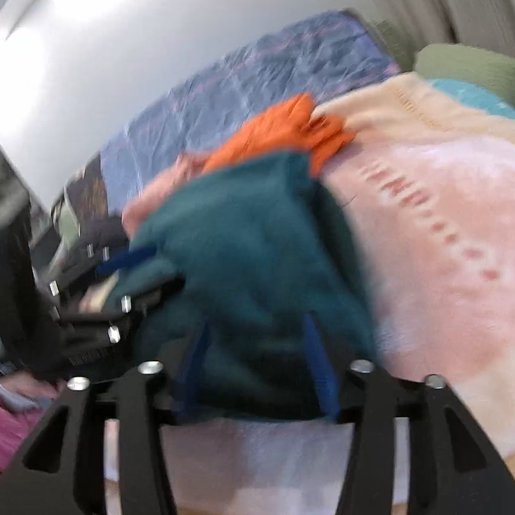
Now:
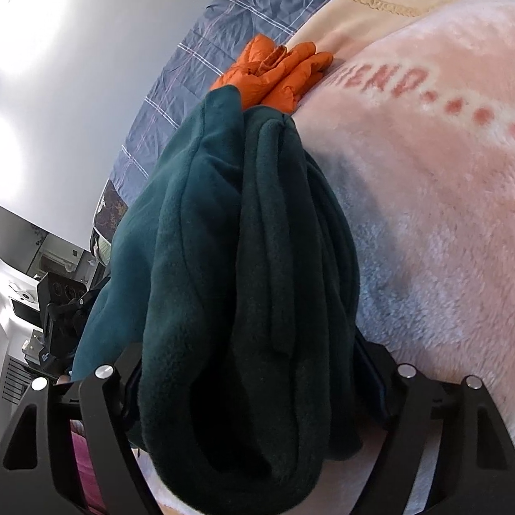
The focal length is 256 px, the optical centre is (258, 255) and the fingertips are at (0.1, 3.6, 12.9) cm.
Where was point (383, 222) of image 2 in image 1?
[376, 279]
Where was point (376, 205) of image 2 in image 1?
[374, 268]
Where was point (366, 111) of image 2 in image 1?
[380, 206]
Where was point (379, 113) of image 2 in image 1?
[389, 212]
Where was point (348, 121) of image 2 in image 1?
[365, 206]
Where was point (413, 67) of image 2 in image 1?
[422, 188]
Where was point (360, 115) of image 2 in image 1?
[375, 207]
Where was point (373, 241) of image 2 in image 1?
[367, 289]
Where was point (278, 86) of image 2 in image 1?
[315, 151]
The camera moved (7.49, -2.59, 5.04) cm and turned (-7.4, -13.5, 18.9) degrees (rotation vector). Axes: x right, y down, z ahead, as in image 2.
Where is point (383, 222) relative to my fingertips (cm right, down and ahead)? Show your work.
In image 1: (376, 279)
Lens distortion: too large to triangulate
Depth ≈ 11.6 cm
Right of the camera ≈ 6.2 cm
Down from the camera ≈ -1.6 cm
From the fingertips = (right, down, depth) − fingertips = (6.2, -1.6, 11.6) − (0.1, 3.6, 12.9) = (6.1, -5.2, -1.3) cm
Between the fingers? no
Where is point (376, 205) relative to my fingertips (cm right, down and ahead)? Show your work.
In image 1: (374, 268)
Lens distortion: too large to triangulate
Depth ≈ 12.2 cm
Right of the camera ≈ 6.2 cm
Down from the camera ≈ -2.6 cm
From the fingertips = (right, down, depth) − fingertips = (6.2, -2.6, 12.2) − (0.1, 3.6, 12.9) = (6.1, -6.2, -0.7) cm
Between the fingers? no
